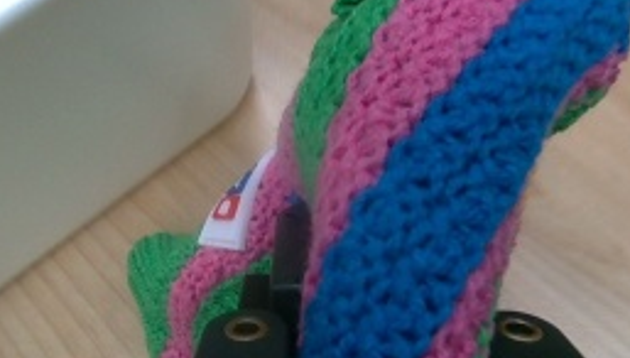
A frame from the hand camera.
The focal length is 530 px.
> Guess how far the small white label is from the lens.
124 mm
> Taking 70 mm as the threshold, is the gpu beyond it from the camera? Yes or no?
The camera can't see the gpu from here.
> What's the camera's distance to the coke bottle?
I don't see any coke bottle in this image.
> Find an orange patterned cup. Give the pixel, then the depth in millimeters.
I can't spot any orange patterned cup.
